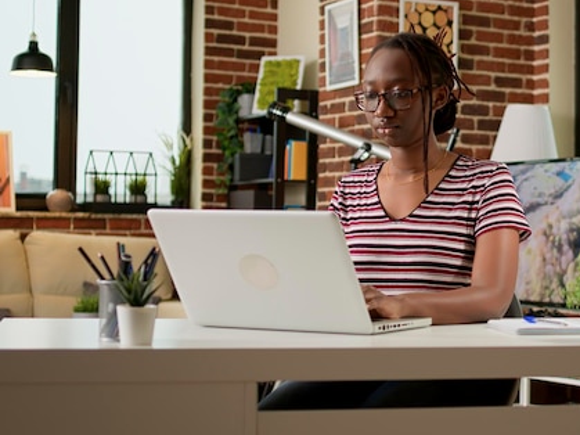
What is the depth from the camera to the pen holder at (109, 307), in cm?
183.3
